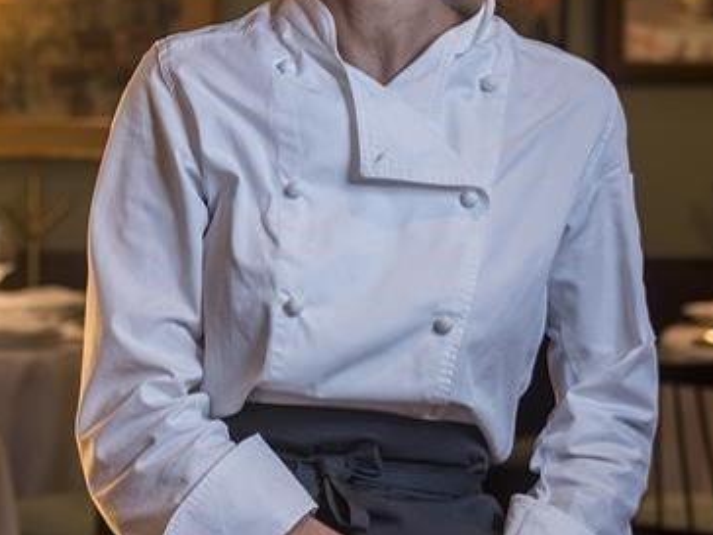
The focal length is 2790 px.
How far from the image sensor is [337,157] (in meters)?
2.40

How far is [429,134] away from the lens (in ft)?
7.87

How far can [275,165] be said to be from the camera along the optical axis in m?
2.39

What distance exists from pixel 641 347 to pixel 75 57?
230 inches

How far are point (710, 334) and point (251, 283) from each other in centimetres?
472

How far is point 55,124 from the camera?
821cm

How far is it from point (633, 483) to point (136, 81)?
555 millimetres

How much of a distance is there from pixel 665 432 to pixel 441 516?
4.73 metres

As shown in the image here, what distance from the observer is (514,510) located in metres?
2.44

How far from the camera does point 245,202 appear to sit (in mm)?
2375

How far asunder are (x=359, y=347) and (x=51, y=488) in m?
4.45

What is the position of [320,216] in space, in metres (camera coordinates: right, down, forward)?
(-0.03, -0.04, 2.39)

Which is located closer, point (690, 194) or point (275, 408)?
point (275, 408)

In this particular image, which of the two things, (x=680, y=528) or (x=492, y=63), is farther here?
(x=680, y=528)

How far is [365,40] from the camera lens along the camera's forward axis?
8.19ft

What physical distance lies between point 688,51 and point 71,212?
6.11 feet

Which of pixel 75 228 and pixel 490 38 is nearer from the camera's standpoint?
pixel 490 38

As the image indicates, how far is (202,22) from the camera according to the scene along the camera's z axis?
8.31 metres

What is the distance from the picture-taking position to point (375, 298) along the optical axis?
2365 millimetres

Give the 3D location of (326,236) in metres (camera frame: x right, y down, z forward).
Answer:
(-0.03, -0.03, 2.38)

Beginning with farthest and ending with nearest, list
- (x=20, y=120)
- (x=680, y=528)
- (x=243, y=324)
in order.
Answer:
(x=20, y=120), (x=680, y=528), (x=243, y=324)

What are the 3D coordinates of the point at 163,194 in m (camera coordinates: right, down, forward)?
(-0.17, -0.06, 2.41)

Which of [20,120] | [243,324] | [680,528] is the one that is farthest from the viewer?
[20,120]
